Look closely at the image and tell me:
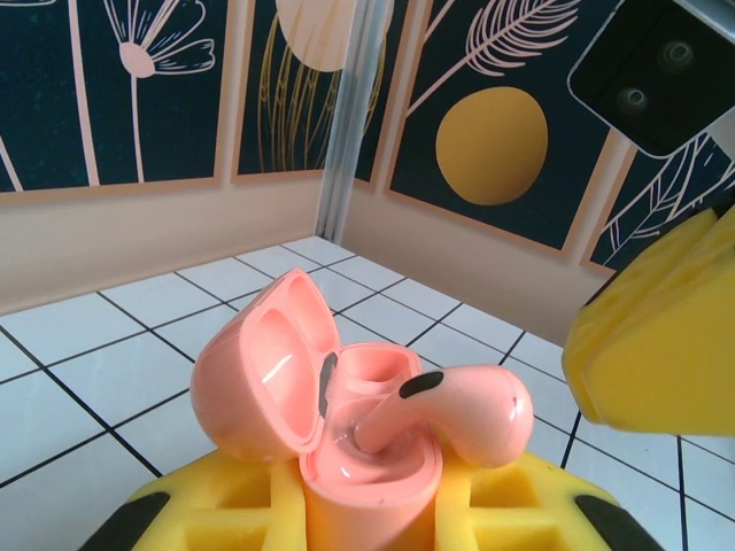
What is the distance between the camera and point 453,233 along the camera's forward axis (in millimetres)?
766

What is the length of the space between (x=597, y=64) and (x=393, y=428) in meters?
0.129

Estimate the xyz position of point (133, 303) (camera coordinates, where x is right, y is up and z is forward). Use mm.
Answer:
(-259, -29, 506)

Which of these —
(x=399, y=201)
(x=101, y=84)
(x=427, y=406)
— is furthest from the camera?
(x=399, y=201)

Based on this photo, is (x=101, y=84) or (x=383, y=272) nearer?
(x=101, y=84)

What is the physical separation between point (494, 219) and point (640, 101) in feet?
1.977

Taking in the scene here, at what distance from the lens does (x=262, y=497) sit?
0.068 meters

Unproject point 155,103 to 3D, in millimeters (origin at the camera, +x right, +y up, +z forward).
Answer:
(-242, 201, 519)

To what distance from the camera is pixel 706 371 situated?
79 millimetres

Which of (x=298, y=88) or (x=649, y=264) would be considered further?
(x=298, y=88)

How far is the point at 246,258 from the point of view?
2.218ft

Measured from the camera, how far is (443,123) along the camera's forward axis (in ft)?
2.404

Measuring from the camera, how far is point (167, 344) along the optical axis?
1.486ft

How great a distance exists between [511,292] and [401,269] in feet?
0.659

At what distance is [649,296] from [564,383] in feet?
1.666

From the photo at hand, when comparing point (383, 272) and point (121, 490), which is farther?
point (383, 272)

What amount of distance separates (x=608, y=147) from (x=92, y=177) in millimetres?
647

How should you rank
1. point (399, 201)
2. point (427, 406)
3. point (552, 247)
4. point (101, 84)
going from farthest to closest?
point (399, 201)
point (552, 247)
point (101, 84)
point (427, 406)

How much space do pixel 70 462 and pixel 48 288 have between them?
0.844 ft

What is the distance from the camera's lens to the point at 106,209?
0.519m

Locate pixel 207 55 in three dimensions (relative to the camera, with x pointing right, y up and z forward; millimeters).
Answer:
(-192, 271, 549)

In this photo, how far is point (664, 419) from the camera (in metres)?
0.083

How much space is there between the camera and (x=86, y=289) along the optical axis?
52.5 cm
